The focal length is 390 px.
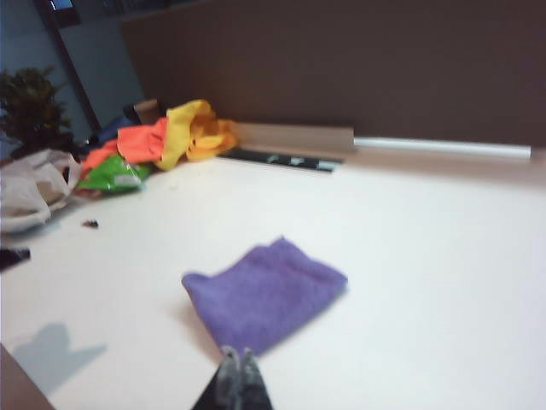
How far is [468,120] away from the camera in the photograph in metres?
0.663

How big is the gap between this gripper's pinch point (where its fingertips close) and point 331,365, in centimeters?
31.9

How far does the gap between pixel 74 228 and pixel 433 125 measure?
0.719 metres

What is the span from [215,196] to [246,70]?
0.330 meters

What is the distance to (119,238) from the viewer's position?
2.307ft

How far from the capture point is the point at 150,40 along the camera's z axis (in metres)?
1.068

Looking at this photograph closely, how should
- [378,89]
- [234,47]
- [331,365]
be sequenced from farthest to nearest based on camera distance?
1. [234,47]
2. [378,89]
3. [331,365]

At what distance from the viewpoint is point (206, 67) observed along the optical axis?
98.7 centimetres

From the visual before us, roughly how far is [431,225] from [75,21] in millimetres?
3633

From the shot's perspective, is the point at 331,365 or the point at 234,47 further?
the point at 234,47

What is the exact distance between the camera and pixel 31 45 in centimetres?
301.4

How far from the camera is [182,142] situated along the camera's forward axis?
3.157 feet

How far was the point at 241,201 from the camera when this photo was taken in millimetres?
736

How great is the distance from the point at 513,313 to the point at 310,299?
0.205m

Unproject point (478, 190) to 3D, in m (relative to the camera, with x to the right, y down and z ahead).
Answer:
(0.308, -0.021, 0.599)

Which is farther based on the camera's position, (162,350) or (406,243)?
(406,243)

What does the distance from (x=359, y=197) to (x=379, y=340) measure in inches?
11.86

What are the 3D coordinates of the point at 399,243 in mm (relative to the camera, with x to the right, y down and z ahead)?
(165, 54, 526)

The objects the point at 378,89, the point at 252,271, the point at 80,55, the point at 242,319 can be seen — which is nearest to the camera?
the point at 242,319

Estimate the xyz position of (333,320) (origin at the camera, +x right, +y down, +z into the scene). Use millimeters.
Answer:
(62, 130, 432)

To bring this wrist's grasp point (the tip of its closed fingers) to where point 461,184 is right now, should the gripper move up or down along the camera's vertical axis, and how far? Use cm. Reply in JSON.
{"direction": "up", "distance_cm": 6.9}

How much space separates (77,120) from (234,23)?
3.046 metres

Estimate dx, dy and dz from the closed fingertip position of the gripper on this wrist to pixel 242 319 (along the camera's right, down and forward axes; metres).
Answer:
(-0.031, 0.092, 0.339)

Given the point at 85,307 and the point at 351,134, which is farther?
the point at 351,134

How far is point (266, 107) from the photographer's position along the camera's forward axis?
36.79 inches

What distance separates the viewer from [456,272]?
45.7cm

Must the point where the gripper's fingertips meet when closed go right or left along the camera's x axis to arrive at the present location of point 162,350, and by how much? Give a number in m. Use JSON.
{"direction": "left", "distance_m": 0.124}
